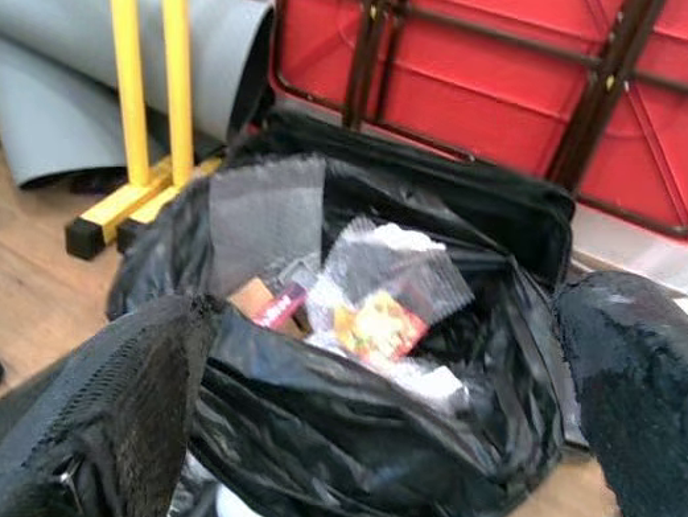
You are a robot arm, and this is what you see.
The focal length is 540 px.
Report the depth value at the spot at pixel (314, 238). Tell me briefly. Relative to the camera, the spot at pixel (314, 238) sits at a depth of 74.6 centimeters.
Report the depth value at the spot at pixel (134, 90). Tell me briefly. Relative to the camera, the spot at pixel (134, 90) sits at a depth of 92.3 centimeters.
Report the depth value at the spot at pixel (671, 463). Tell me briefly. Relative to the camera, the spot at pixel (671, 463) sits at a depth of 7.1 centimeters.
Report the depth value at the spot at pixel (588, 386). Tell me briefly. Relative to the camera, the spot at pixel (588, 386) sits at a depth of 9.2 centimeters.
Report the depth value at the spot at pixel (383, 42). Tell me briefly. Relative to the camera, the spot at pixel (383, 42) sits at a depth of 95.1 centimeters.
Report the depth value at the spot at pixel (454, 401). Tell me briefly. Relative to the camera, the spot at pixel (454, 401) sits at a depth of 57.0 centimeters.
